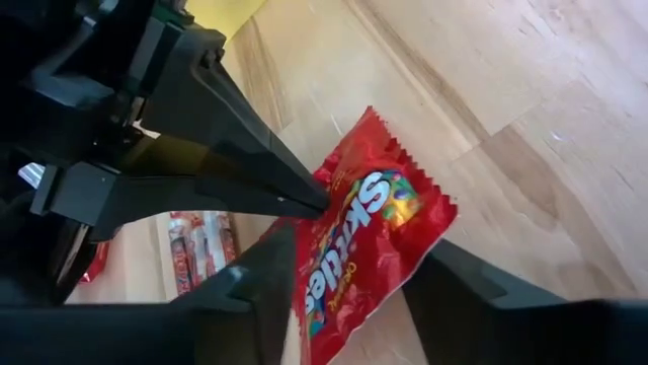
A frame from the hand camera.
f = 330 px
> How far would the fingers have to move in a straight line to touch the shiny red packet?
0.2 inches
